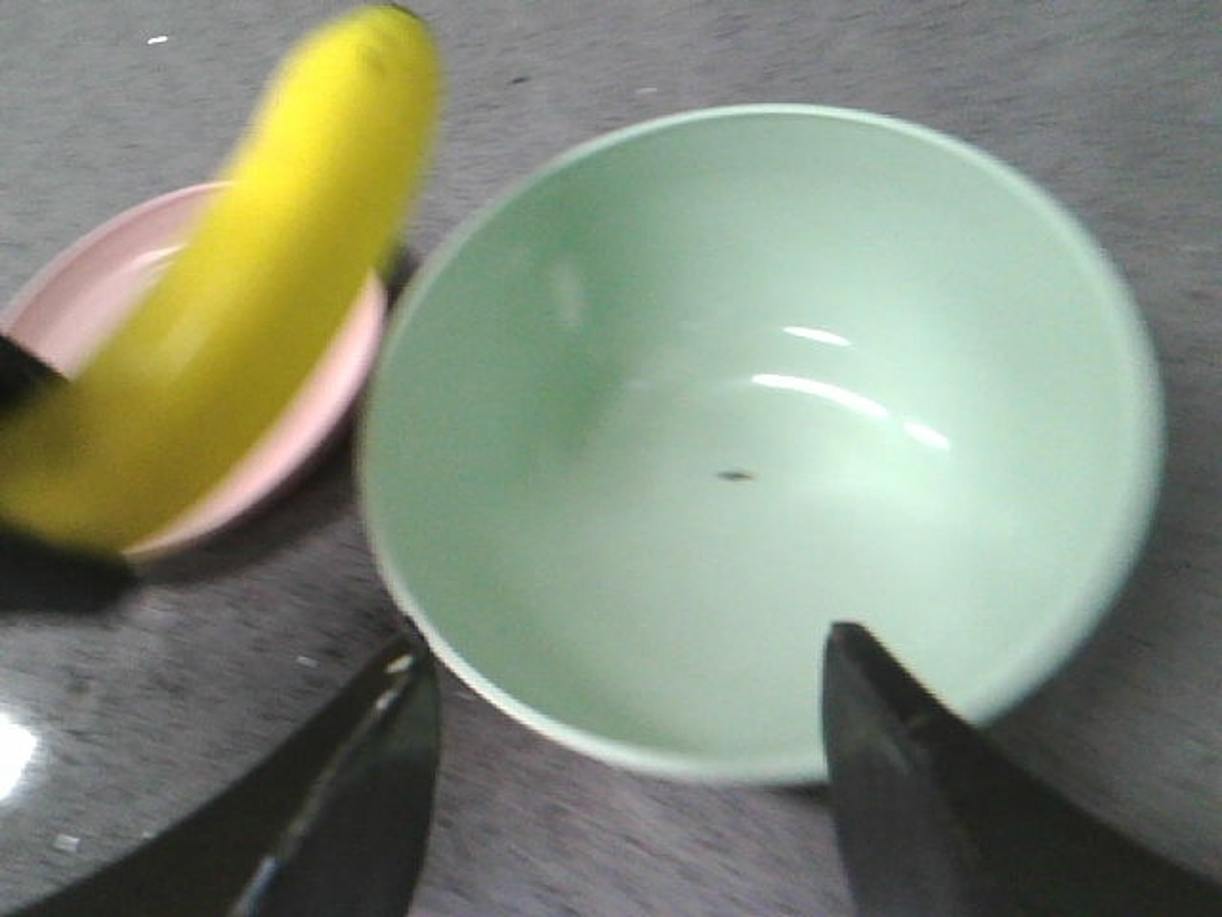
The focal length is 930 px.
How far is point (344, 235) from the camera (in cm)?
21.4
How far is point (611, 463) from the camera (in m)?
0.32
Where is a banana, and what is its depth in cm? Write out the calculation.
Position in the image: (121, 447)
Opposite edges: (44, 539), (433, 43)
Span in the image = √((433 - 44)² + (539 - 43)²) = 630 px
True span ≈ 14.8 cm
Distance = focal length × true span / span in the image = 930 × 14.8 / 630 = 21.8 cm
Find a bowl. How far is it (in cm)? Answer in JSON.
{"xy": [766, 373], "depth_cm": 33.0}
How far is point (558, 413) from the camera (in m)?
0.32
